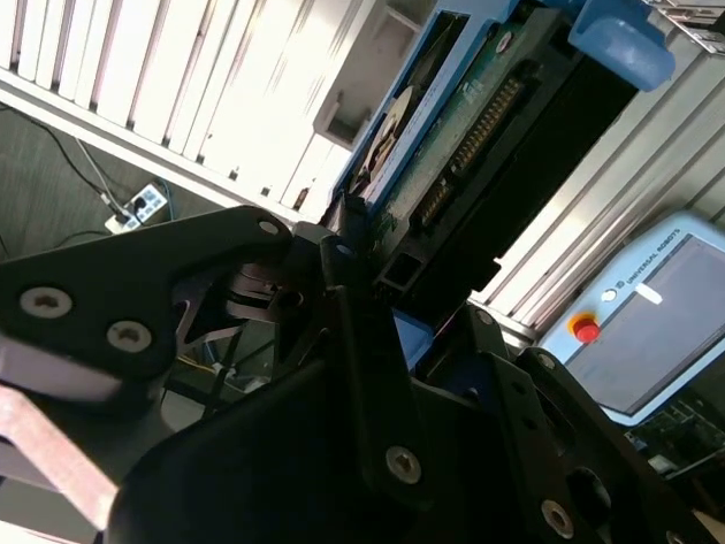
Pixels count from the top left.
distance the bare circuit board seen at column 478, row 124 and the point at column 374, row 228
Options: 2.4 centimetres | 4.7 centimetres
4.7 centimetres
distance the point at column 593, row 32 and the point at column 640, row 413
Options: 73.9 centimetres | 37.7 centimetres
73.9 centimetres
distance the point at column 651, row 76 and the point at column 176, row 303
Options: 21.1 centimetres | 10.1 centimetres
10.1 centimetres
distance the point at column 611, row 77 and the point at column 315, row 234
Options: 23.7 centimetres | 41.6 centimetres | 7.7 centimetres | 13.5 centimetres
7.7 centimetres
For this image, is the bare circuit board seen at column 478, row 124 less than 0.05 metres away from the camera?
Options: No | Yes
No
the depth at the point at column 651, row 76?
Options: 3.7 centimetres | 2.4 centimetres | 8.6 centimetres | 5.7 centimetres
8.6 centimetres
